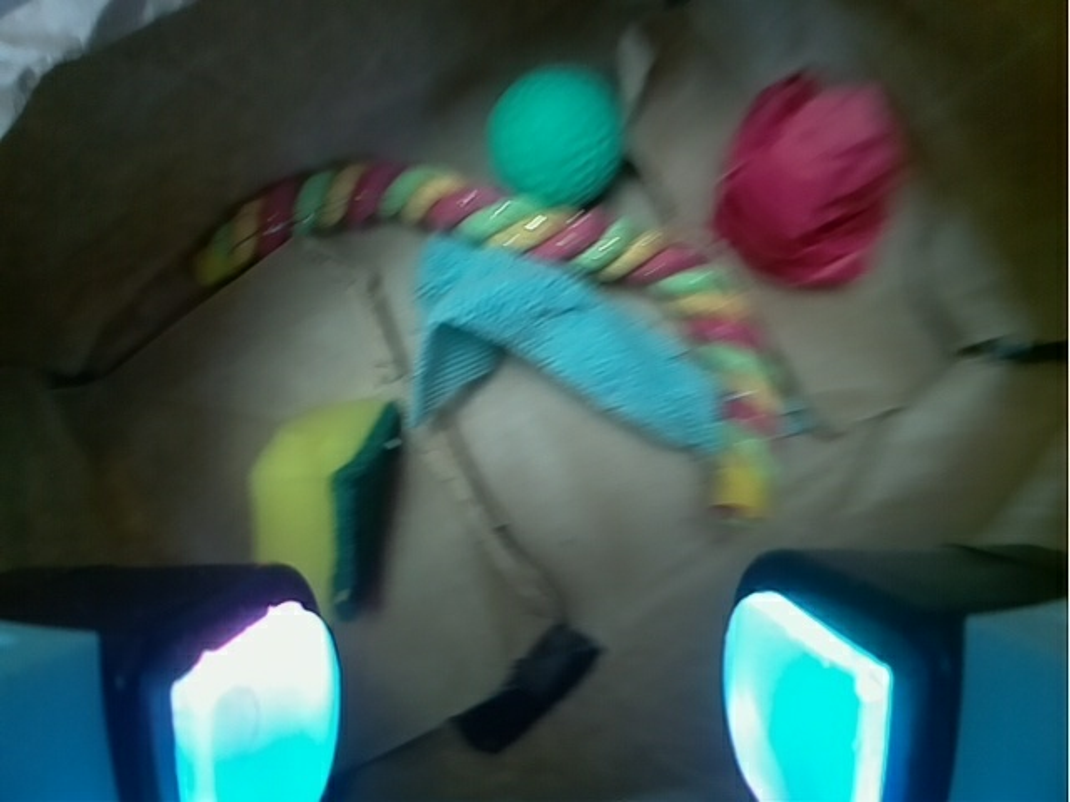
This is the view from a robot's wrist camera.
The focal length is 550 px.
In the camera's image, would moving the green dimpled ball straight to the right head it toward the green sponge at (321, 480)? No.
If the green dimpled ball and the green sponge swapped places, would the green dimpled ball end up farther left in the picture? Yes.
